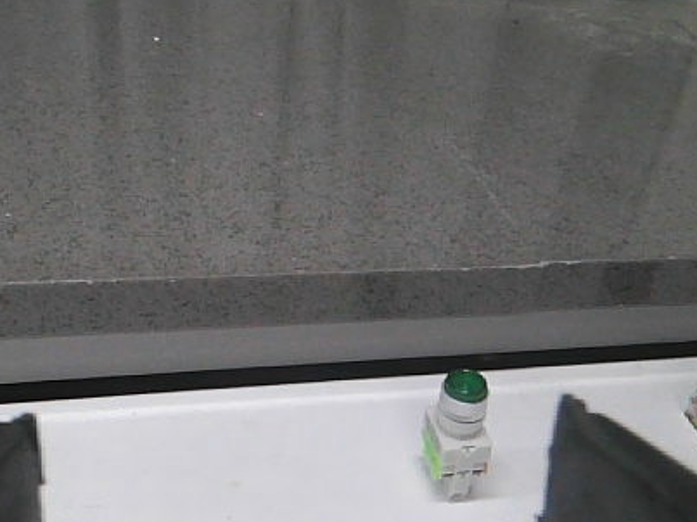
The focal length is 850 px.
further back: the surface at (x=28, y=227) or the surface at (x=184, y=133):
the surface at (x=184, y=133)
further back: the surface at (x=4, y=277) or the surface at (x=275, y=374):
the surface at (x=275, y=374)
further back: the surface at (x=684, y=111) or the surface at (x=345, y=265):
the surface at (x=684, y=111)
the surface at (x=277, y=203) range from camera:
59 cm
